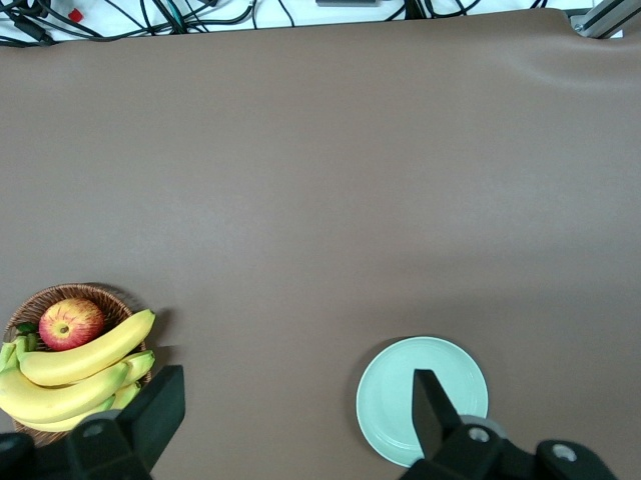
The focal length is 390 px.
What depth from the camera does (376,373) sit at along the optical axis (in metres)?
0.59

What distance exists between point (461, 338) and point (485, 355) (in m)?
0.05

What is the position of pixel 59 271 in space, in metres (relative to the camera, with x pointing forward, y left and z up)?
(0.587, 0.403, -0.042)

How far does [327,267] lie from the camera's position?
1.961 feet

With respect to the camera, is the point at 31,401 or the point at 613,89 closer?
the point at 31,401

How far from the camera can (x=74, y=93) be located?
589 millimetres

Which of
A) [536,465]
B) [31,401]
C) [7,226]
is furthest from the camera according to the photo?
[7,226]

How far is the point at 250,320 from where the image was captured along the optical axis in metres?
0.59

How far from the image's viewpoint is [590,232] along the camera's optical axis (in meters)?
0.61

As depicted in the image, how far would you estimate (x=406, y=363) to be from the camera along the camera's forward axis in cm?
59.5

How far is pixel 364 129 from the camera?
1.967ft

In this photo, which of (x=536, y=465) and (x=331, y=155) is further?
(x=331, y=155)

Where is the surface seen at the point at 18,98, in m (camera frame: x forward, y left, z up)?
(0.587, 0.465, 0.222)

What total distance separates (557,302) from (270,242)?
1.503 ft

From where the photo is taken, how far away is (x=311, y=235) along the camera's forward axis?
0.60 m

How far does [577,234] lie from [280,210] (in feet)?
1.53

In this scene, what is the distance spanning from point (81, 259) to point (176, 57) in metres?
0.34

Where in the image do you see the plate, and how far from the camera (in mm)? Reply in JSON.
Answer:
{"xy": [389, 394], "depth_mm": 595}
